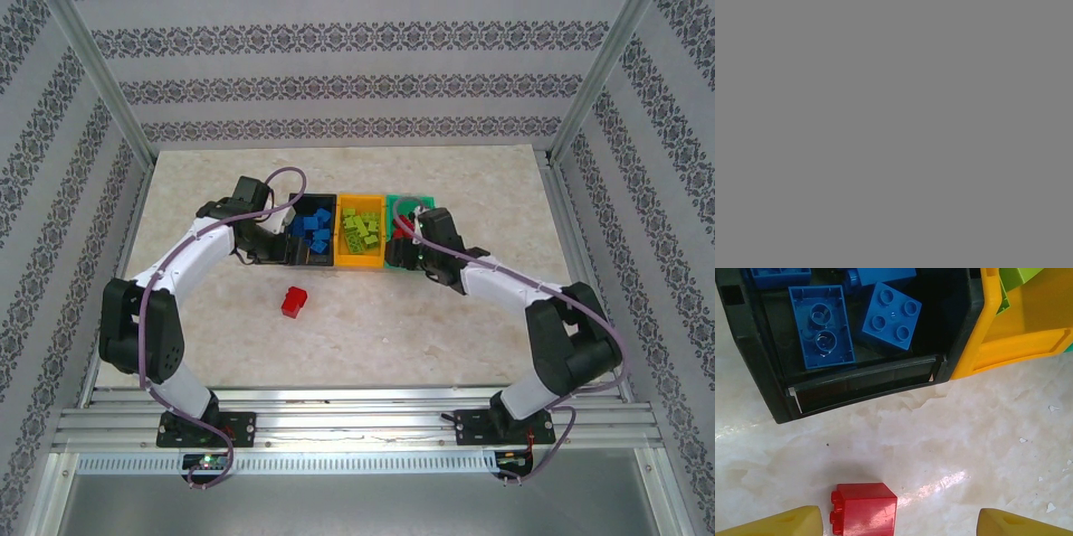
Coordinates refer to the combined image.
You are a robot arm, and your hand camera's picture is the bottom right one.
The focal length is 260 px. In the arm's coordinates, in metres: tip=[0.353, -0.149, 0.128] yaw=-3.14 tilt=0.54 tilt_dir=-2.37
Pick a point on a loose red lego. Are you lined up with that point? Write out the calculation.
Loose red lego: at (864, 518)
Spot straight below the gripper: (841, 458)
Error right in the picture ≈ 0.010 m
Error up in the picture ≈ -0.037 m
Picture right, in the arm's axes = (cos(yaw), sin(yaw)) = (cos(-3.14), sin(-3.14)) = (-1.000, -0.002)
Picture up, in the arm's axes = (-sin(yaw), cos(yaw)) = (0.002, -1.000)
Move = error right × picture right + error up × picture up = 0.010 × (-1.000, -0.002) + (-0.037) × (0.002, -1.000) = (-0.010, 0.037) m
Target = tip + move = (0.353, -0.149) + (-0.010, 0.037) = (0.343, -0.112) m
Distance to move = √((-0.010)² + 0.037²) = 0.038 m
Lined up (within 0.02 m)? 0.038 ≥ 0.02, so no
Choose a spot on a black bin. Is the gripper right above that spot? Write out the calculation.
Black bin: at (863, 382)
Spot straight below the gripper: (841, 458)
Error right in the picture ≈ 0.007 m
Error up in the picture ≈ 0.055 m
Picture right, in the arm's axes = (cos(yaw), sin(yaw)) = (cos(-3.14), sin(-3.14)) = (-1.000, -0.002)
Picture up, in the arm's axes = (-sin(yaw), cos(yaw)) = (0.002, -1.000)
Move = error right × picture right + error up × picture up = 0.007 × (-1.000, -0.002) + 0.055 × (0.002, -1.000) = (-0.007, -0.055) m
Target = tip + move = (0.353, -0.149) + (-0.007, -0.055) = (0.346, -0.204) m
Distance to move = √((-0.007)² + (-0.055)²) = 0.055 m
Lined up (within 0.02 m)? 0.055 ≥ 0.02, so no
